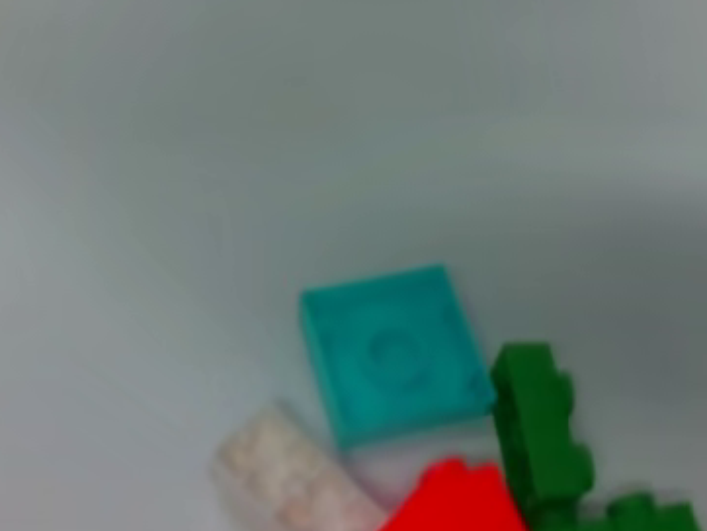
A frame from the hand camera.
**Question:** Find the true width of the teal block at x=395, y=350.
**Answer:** 1.3 inches

